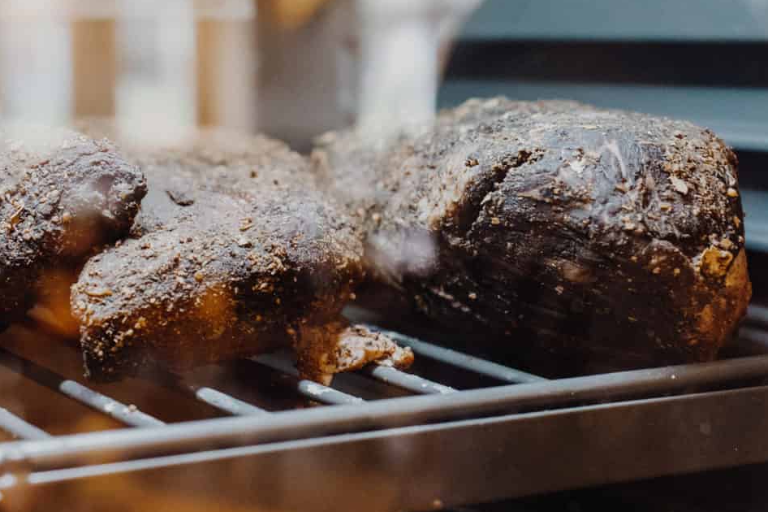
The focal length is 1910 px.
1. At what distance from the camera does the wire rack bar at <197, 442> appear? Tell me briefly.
Depth: 63 cm.
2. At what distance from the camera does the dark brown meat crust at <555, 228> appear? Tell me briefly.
Depth: 73 cm.
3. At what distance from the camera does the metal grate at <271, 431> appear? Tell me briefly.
Depth: 64 cm.
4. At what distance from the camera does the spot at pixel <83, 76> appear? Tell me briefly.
Depth: 89 cm.
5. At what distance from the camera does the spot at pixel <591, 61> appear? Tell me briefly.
Depth: 98 cm.
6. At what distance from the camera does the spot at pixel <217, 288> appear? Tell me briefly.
Depth: 72 cm.
